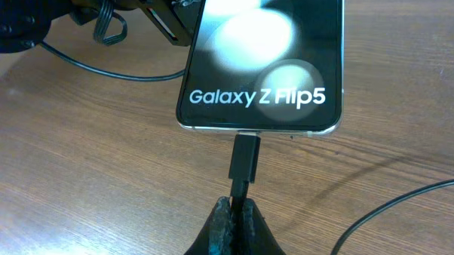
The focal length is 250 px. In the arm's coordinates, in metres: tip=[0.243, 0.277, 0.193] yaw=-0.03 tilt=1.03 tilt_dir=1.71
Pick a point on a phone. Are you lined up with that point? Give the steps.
Phone: pixel (262, 86)
Spot straight below the gripper: (291, 254)
Gap right in the picture ~ 0.018 m (measured in the arm's xy plane; from this camera angle, the point appears left of the landing spot)
Gap up in the picture ~ 0.030 m
Picture right, in the arm's axes = (cos(yaw), sin(yaw)) = (cos(-0.03), sin(-0.03)) = (1.000, -0.030)
Picture up, in the arm's axes = (-sin(yaw), cos(yaw)) = (0.030, 1.000)
Move = gap right * picture right + gap up * picture up = 0.018 * (1.000, -0.030) + 0.030 * (0.030, 1.000) = (0.019, 0.029) m
New position = tip + move = (0.243, 0.277) + (0.019, 0.029) = (0.262, 0.306) m
Length of the move = sqrt(0.019**2 + 0.029**2) = 0.035 m
Lined up (within 0.02 m)? 0.035 >= 0.02, so no
